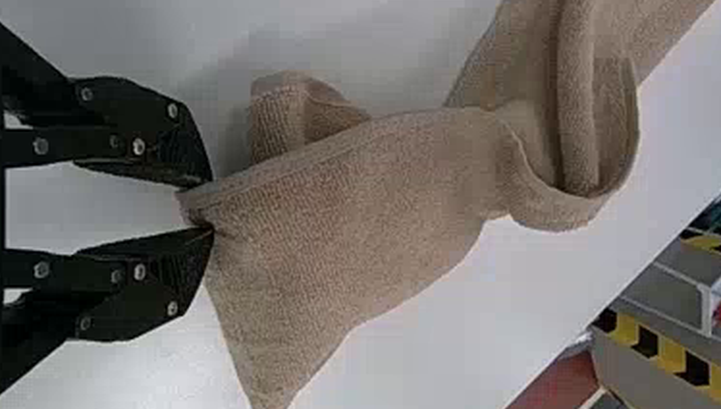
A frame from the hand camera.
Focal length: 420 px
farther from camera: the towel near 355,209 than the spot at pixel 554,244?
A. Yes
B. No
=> B.
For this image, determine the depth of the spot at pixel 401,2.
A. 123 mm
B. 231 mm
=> B.
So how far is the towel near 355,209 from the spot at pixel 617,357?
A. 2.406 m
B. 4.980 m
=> A.
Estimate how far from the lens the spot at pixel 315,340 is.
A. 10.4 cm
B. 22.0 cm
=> B.
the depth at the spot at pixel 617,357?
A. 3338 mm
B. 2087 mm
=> B.
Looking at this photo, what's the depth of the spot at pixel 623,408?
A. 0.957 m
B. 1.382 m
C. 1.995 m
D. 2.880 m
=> D.
